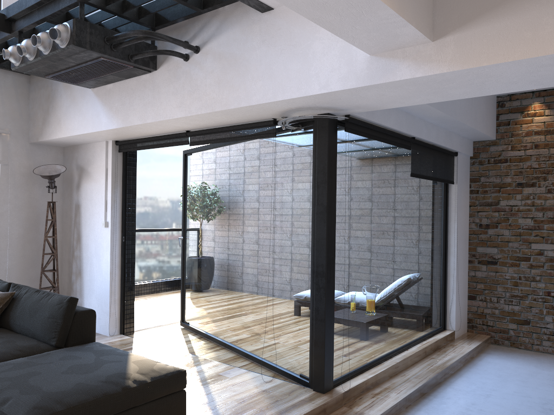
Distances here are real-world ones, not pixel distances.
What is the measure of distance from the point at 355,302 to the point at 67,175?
144 inches

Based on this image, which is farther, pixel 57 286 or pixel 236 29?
pixel 57 286

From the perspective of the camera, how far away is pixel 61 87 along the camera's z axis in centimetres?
487

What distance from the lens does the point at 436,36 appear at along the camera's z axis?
2.50 metres

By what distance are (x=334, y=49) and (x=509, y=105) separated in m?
3.61

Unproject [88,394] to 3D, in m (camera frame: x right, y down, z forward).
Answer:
(-0.98, 0.93, 2.48)

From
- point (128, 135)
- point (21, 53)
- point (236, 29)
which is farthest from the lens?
point (128, 135)

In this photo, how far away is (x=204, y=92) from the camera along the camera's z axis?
11.7ft

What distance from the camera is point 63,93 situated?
4.85 meters

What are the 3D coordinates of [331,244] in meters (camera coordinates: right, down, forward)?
(0.41, 0.22, 3.55)

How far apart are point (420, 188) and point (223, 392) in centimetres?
285

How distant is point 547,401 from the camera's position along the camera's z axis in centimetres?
394

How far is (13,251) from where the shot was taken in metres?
5.20

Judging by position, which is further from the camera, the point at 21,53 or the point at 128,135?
the point at 128,135

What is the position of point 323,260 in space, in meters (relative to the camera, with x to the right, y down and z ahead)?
(0.34, 0.34, 3.51)

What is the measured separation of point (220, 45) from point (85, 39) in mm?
963

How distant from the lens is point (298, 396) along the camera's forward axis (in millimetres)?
3444

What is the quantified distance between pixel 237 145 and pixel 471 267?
328cm

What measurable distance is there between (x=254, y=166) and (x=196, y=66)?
3.53ft

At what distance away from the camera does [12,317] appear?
373cm

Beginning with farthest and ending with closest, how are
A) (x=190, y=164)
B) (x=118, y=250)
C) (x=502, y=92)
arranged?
1. (x=190, y=164)
2. (x=118, y=250)
3. (x=502, y=92)

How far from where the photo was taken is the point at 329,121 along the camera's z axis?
3.50m
